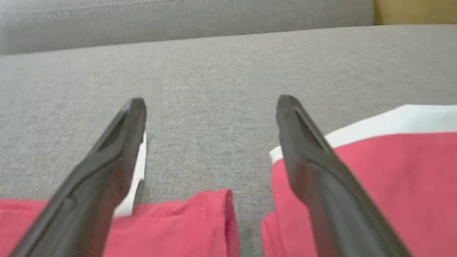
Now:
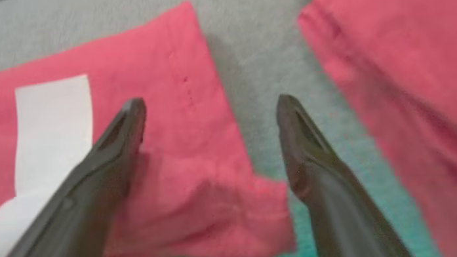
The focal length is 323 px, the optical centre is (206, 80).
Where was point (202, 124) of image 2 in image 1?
out of view
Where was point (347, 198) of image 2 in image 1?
on the gripper
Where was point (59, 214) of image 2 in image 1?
on the gripper
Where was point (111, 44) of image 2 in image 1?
hidden
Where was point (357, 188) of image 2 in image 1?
on the gripper
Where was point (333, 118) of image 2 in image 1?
out of view
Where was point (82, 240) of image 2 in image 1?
on the gripper
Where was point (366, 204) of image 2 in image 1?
on the gripper
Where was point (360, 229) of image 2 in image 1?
on the gripper
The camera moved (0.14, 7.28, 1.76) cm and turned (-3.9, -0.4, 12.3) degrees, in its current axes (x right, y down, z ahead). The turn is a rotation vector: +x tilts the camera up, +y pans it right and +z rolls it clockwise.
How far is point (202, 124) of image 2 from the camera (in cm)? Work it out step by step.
Match in image 1: out of view, so can't triangulate
Estimated depth: about 11.4 cm
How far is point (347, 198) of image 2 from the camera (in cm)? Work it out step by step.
Match in image 1: it moves with the camera, so can't triangulate
Estimated depth: about 6.9 cm
